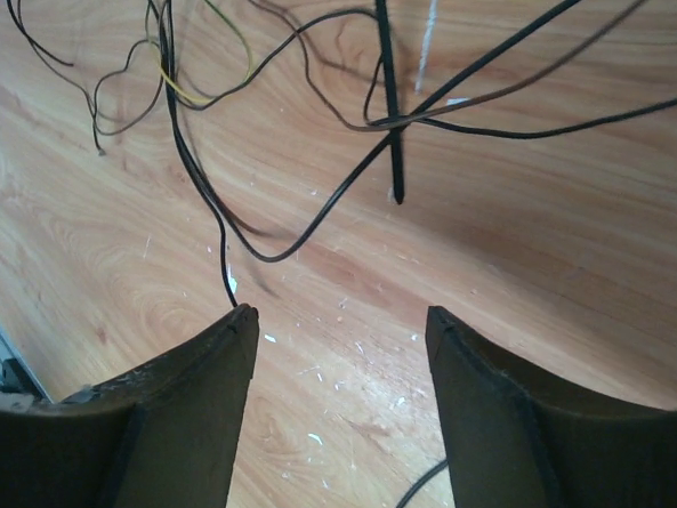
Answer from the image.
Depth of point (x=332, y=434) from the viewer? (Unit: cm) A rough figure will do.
approx. 22 cm
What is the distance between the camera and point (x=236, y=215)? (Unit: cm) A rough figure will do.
approx. 26 cm
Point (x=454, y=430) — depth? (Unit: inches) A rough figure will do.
approx. 4 in
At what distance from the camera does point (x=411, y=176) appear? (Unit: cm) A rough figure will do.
approx. 19 cm
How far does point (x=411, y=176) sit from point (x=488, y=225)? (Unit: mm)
approx. 39 mm
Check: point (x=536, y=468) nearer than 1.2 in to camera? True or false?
false
